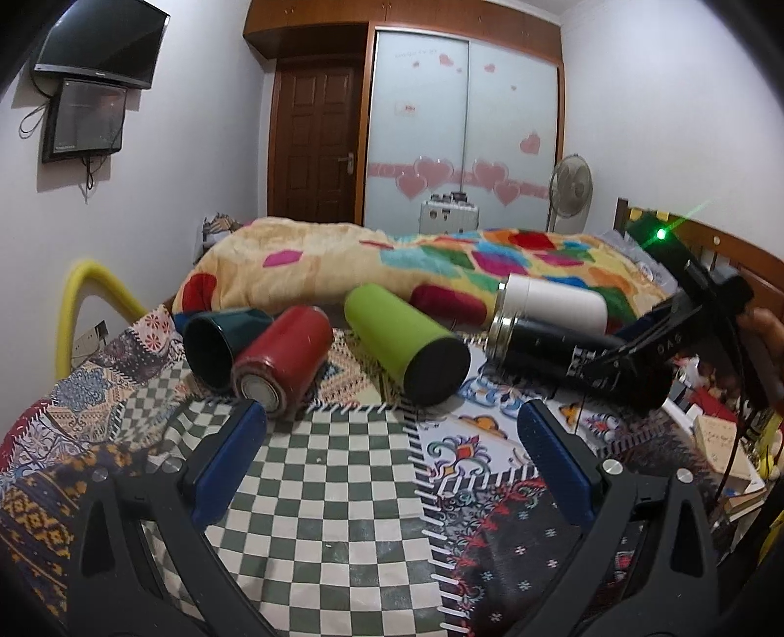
the green cup at pixel (401,337) width (real) (millimetres)	59
the green cup at pixel (401,337) z-depth (millimetres)	251
farther one between the patchwork cloth at pixel (338,470) and the red cup at pixel (282,363)	red cup
foreground pick, the white cup at pixel (554,298) vs the black flask at pixel (554,350)	black flask
closer: the dark teal cup at pixel (215,343) or the rolled colourful blanket at pixel (392,264)	dark teal cup
